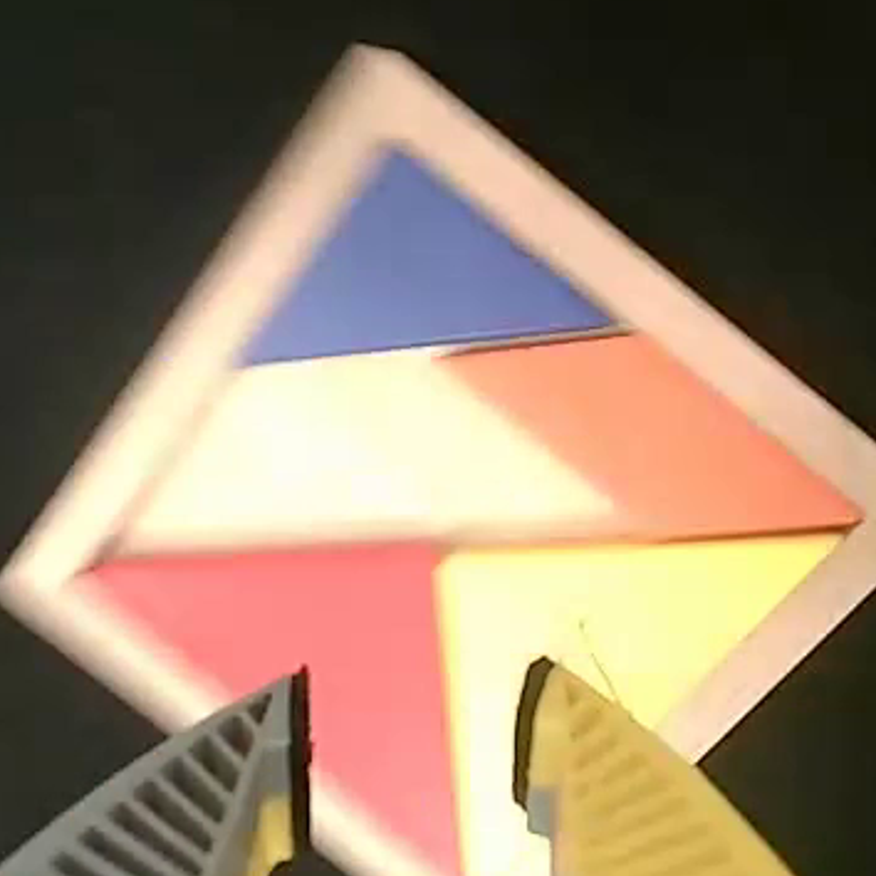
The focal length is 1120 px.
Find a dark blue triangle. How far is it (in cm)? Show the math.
Location: (404, 268)
Endpoints: (408, 155), (427, 345)
Size in pixels = sqrt((427 - 408)^2 + (345 - 155)^2) = 191 px
Physical size: about 3.5 cm
Distance = focal length * physical size / size in pixels = 1120 * 3.5 / 191 = 20.5 cm
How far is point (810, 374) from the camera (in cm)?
20.5
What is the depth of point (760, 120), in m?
0.20
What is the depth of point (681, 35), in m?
0.20
